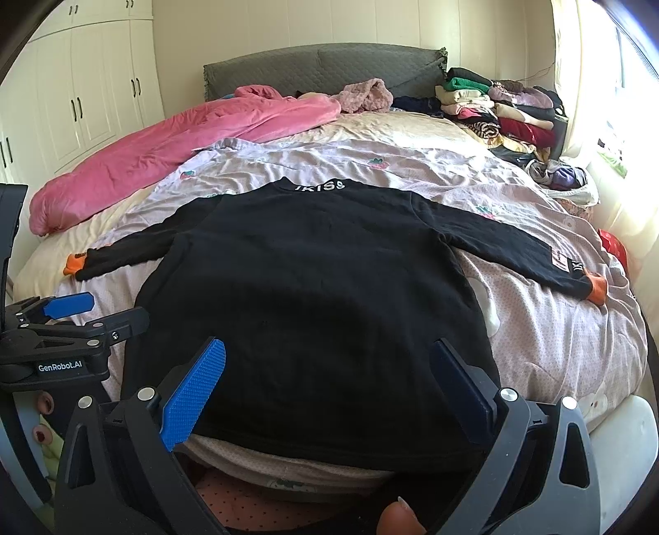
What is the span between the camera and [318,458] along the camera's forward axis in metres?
0.187

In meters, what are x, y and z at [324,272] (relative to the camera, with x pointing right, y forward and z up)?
(-0.003, 0.290, -0.002)

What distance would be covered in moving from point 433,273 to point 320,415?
0.652 feet

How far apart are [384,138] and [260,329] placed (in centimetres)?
86.6

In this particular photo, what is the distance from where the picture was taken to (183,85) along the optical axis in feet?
5.900

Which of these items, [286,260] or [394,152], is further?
[394,152]

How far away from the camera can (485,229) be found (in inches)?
13.73

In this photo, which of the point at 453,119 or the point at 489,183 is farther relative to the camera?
the point at 453,119

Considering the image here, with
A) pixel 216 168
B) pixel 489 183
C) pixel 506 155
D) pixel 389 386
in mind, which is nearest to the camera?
pixel 389 386

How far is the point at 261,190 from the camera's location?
0.461 meters

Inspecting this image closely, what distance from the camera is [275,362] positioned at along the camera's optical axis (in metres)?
0.225

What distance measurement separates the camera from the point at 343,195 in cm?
43.3

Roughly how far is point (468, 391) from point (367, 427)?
14.8 cm

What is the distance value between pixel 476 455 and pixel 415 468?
58 millimetres

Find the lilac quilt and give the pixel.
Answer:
(552, 346)

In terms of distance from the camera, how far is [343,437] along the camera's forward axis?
0.610 ft

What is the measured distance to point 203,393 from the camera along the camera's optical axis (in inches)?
3.37

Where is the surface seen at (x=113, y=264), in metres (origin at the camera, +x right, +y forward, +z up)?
(-0.377, 0.325, 0.010)
